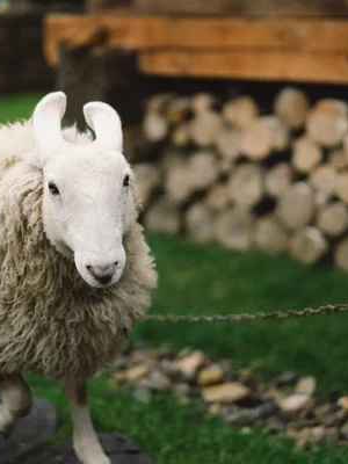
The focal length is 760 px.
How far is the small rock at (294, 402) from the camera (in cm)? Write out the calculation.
Endpoints: (280, 409), (310, 394)
Physical size ~ 16.1 cm
Size in the image = sqrt((310 - 280)**2 + (409 - 394)**2) = 34 px
Depth = focal length * physical size / size in the image = 760 * 16.1 / 34 = 359.9 cm
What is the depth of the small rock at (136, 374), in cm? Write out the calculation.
Endpoints: (125, 378), (149, 366)
Physical size ~ 14.6 cm
Size in the image = sqrt((149 - 125)**2 + (378 - 366)**2) = 27 px
Depth = focal length * physical size / size in the image = 760 * 14.6 / 27 = 411.0 cm
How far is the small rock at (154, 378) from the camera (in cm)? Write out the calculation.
Endpoints: (138, 383), (170, 383)
Physical size ~ 17.4 cm
Size in the image = 170 - 138 = 32 px
Depth = focal length * physical size / size in the image = 760 * 17.4 / 32 = 413.2 cm
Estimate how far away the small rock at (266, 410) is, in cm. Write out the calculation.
Endpoints: (257, 417), (278, 407)
Physical size ~ 11.4 cm
Size in the image = sqrt((278 - 257)**2 + (417 - 407)**2) = 23 px
Depth = focal length * physical size / size in the image = 760 * 11.4 / 23 = 376.7 cm
